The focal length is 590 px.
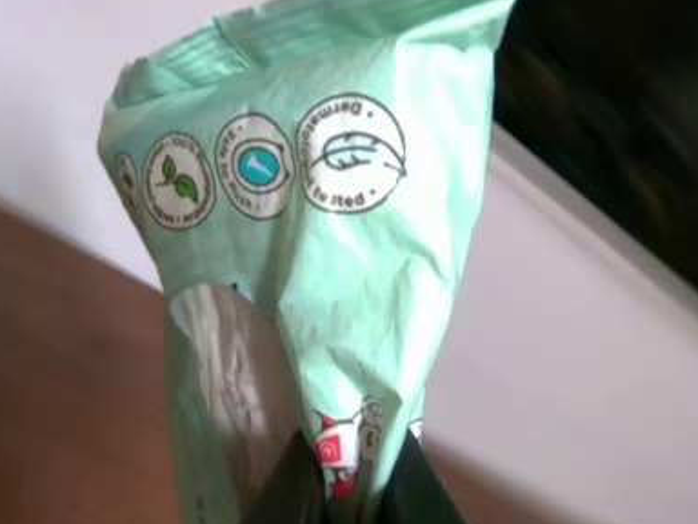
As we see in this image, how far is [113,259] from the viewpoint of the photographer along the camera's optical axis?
26.22 inches

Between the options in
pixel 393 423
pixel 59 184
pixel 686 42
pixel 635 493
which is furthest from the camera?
pixel 635 493

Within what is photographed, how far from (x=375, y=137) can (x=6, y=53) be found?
569mm

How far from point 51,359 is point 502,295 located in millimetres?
464

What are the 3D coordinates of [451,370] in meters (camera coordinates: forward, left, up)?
(0.738, -0.127, -0.134)

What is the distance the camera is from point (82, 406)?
1.791 feet

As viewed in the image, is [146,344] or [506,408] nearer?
[146,344]

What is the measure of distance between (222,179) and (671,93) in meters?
0.603

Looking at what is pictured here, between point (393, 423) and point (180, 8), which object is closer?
point (393, 423)

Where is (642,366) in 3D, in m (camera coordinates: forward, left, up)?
(0.712, -0.352, -0.125)

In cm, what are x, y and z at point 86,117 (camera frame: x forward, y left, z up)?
(55.7, 25.1, 13.8)

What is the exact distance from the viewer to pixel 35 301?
1.891 ft

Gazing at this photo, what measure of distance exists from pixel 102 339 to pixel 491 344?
1.422 feet

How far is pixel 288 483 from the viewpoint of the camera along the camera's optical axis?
76mm

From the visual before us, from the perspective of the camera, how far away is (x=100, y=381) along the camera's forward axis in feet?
1.876

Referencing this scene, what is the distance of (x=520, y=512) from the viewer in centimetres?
87.5

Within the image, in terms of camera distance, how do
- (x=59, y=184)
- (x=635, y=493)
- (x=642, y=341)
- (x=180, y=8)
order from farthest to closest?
1. (x=635, y=493)
2. (x=642, y=341)
3. (x=59, y=184)
4. (x=180, y=8)

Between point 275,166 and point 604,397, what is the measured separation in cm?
77.2

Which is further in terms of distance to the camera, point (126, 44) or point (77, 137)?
point (77, 137)

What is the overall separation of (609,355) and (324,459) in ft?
2.319

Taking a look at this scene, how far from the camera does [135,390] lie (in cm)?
59.0

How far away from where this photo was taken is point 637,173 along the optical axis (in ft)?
2.042

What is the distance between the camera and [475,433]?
2.688 feet
